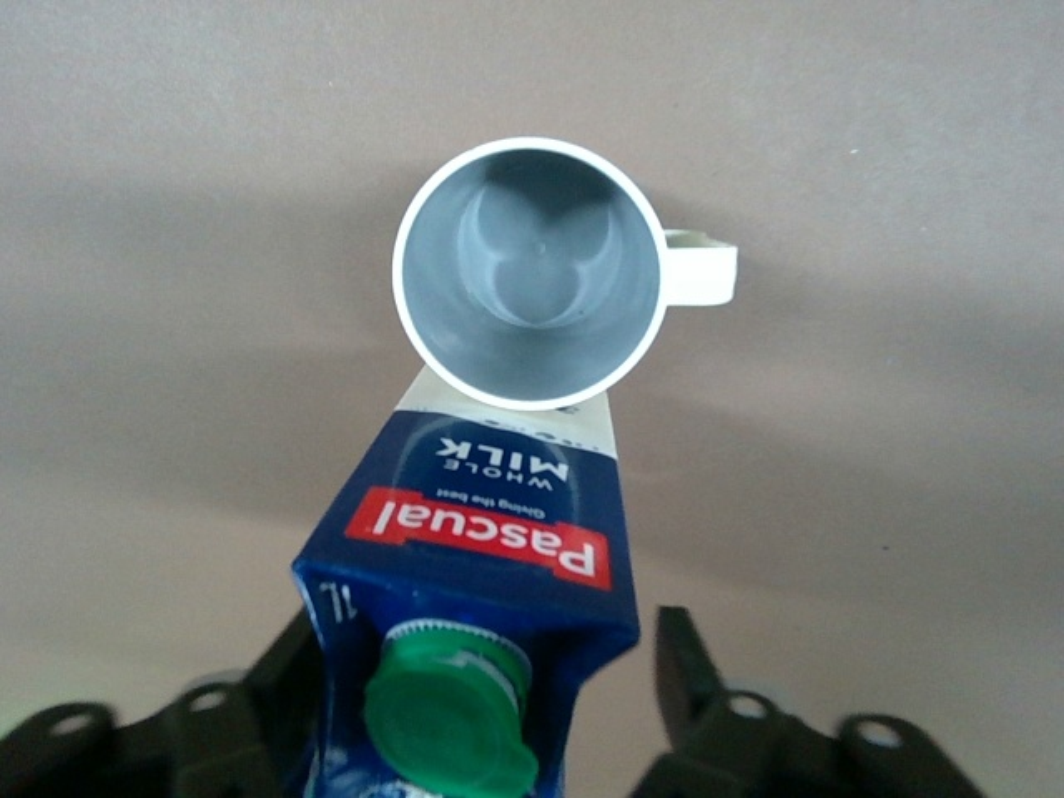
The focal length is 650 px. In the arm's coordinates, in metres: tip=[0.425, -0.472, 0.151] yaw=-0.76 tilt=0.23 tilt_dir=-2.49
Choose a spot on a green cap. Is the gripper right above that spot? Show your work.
Green cap: pixel (449, 685)
Going straight down, the gripper lands at: (496, 649)
Gap right in the image ≈ -0.004 m
Gap up in the image ≈ 0.026 m (measured in the arm's xy plane; from this camera angle, the point appears below the landing spot)
Image right, in the arm's axes = (cos(yaw), sin(yaw)) = (cos(-0.76), sin(-0.76)) = (0.725, -0.689)
Image up, in the arm's axes = (-sin(yaw), cos(yaw)) = (0.689, 0.725)
Move = gap right × image right + gap up × image up = -0.004 × (0.725, -0.689) + 0.026 × (0.689, 0.725) = (0.015, 0.022) m
New position = tip + move = (0.425, -0.472) + (0.015, 0.022) = (0.440, -0.450) m
Length of the move = √(0.015² + 0.022²) = 0.027 m
Lined up (within 0.02 m)? 0.027 ≥ 0.02, so no
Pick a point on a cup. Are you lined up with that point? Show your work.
Cup: pixel (537, 266)
Going straight down, the gripper lands at: (496, 649)
Gap right in the image ≈ 0.007 m
Gap up in the image ≈ 0.080 m
Image right, in the arm's axes = (cos(yaw), sin(yaw)) = (cos(-0.76), sin(-0.76)) = (0.725, -0.689)
Image up, in the arm's axes = (-sin(yaw), cos(yaw)) = (0.689, 0.725)
Move = gap right × image right + gap up × image up = 0.007 × (0.725, -0.689) + 0.080 × (0.689, 0.725) = (0.060, 0.053) m
New position = tip + move = (0.425, -0.472) + (0.060, 0.053) = (0.485, -0.419) m
Length of the move = √(0.060² + 0.053²) = 0.080 m
Lined up (within 0.02 m)? 0.080 ≥ 0.02, so no
